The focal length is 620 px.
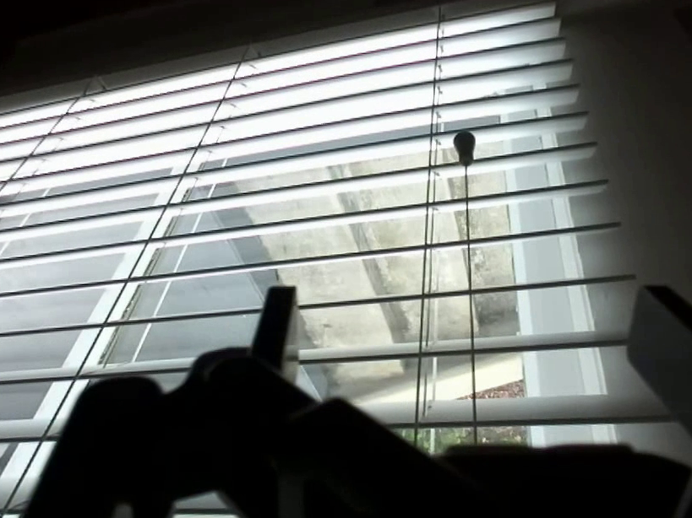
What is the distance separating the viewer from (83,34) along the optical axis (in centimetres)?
134.5

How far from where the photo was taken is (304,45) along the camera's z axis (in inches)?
29.31

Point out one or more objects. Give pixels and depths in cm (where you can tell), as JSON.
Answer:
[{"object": "blinds", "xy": [222, 236], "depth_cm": 50.0}, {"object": "dark tassel", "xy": [464, 147], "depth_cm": 47.5}, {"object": "cord", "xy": [470, 277]}, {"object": "slats", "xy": [569, 153], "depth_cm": 44.7}]

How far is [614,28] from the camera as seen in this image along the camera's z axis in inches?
25.05

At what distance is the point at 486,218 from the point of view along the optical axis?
1.439 feet

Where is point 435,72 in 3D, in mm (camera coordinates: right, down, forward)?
(85, -178, 587)

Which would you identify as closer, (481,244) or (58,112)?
(481,244)

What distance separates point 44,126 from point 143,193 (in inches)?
11.49

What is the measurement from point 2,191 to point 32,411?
0.339m

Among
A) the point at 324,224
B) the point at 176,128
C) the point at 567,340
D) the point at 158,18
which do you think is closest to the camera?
the point at 567,340

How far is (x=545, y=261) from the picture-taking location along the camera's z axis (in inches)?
15.73

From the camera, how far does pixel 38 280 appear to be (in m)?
0.536

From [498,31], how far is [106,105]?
1.581 feet

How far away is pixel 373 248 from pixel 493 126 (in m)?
0.145

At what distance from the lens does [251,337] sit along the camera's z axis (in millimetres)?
421

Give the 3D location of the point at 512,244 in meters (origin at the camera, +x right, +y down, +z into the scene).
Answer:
(0.111, -0.010, 0.415)

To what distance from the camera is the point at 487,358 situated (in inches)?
14.09

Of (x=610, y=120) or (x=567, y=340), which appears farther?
(x=610, y=120)
